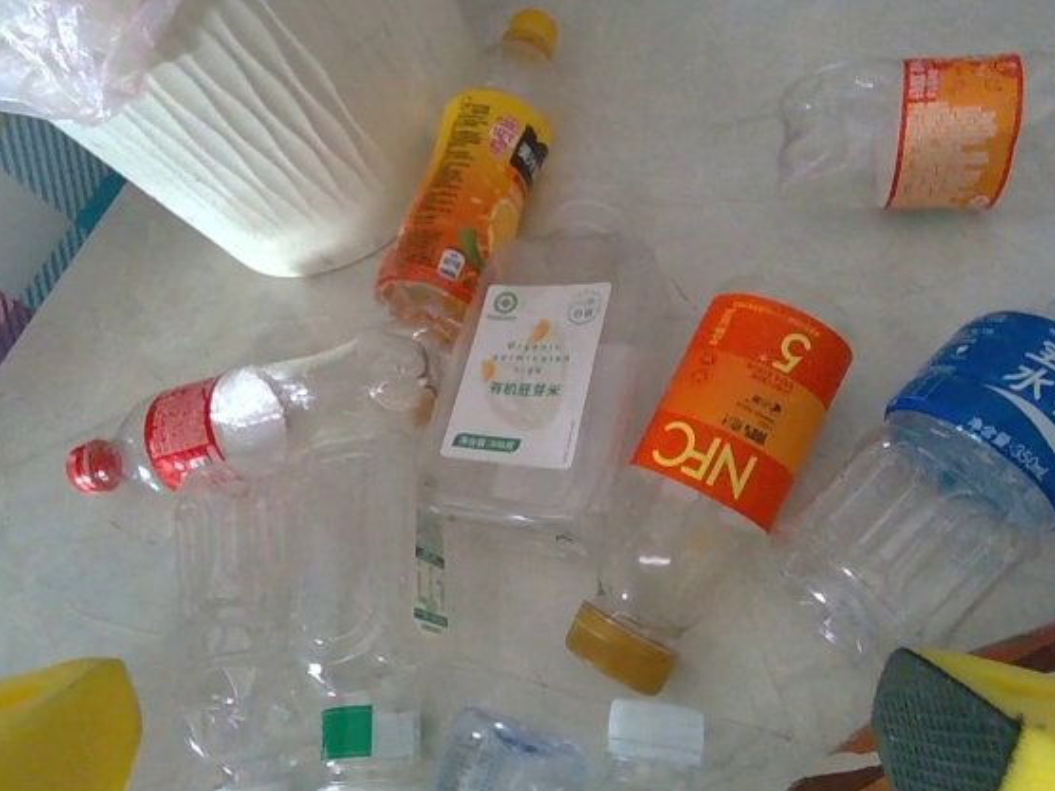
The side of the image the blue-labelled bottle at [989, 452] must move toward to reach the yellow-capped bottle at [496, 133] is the left.
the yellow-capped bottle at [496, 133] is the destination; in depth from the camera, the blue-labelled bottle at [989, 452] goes farther
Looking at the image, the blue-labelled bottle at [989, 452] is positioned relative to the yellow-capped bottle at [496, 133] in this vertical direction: down.
